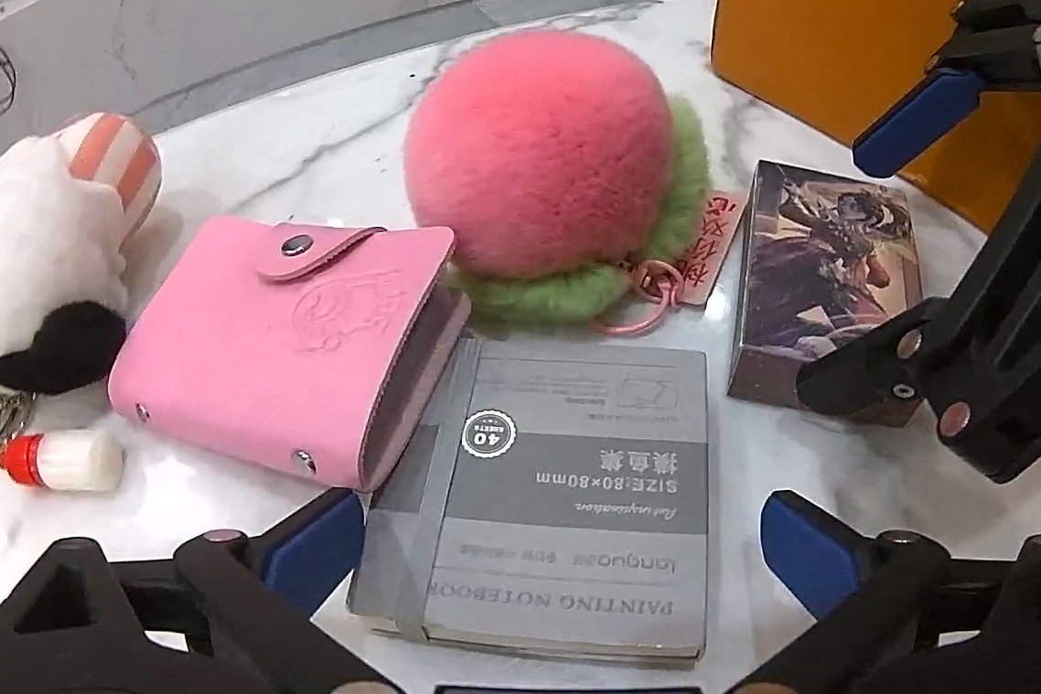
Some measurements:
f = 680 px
Vertical direction of the orange container at pixel (x=848, y=4) from the white plush at pixel (x=25, y=250) in the frame: up
The horizontal direction the pink snap wallet must move in the image to reach the red cap at pixel (x=21, y=459) is left.
the location of the white plush at pixel (x=25, y=250) relative to the grey notebook at pixel (x=555, y=488), in camera left/right, up/down, forward/back: 17.0cm to the left, 6.5cm up and 0.0cm back
Horizontal move in the image needed to bring the orange container at pixel (x=848, y=4) to the red cap at pixel (x=21, y=459): left.
